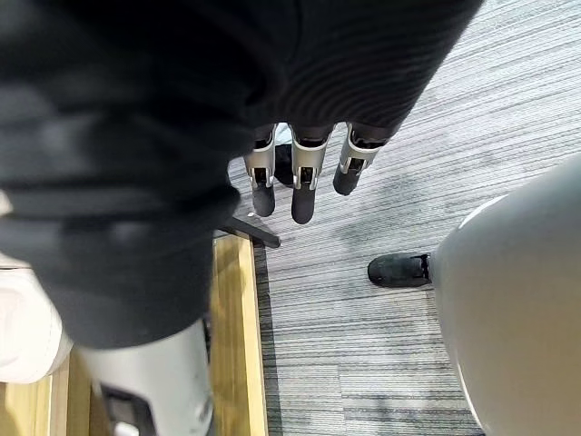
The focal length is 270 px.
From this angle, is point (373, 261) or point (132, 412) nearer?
point (132, 412)

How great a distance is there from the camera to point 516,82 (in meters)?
0.51

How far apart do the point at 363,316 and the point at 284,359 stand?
200mm

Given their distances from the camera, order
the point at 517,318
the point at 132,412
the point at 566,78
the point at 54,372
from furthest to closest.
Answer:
the point at 566,78
the point at 54,372
the point at 517,318
the point at 132,412

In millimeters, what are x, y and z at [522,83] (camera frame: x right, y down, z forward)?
(450, -275, 501)

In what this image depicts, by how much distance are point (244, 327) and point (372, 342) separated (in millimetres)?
251

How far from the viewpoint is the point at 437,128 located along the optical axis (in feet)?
1.80

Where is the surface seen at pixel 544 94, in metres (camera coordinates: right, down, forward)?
(0.475, -0.245, 0.483)

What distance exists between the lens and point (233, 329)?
21.36 inches

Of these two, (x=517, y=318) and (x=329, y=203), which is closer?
(x=517, y=318)

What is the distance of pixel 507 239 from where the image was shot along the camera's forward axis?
0.15 meters

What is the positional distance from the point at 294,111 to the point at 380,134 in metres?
0.04

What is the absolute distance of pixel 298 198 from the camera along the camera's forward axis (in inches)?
6.39

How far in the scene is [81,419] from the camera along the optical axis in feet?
0.83

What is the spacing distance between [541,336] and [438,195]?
44.3cm

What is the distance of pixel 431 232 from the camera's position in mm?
518

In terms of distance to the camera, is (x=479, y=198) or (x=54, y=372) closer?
(x=54, y=372)

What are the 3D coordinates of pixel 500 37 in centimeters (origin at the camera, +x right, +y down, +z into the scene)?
(43.5, -38.3, 53.1)

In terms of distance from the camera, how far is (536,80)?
0.49 m

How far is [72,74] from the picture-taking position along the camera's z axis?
0.03 meters

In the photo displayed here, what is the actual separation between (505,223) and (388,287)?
0.39 metres

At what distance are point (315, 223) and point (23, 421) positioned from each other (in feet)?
1.73

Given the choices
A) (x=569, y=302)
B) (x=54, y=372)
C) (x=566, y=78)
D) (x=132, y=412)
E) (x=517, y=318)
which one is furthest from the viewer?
(x=566, y=78)
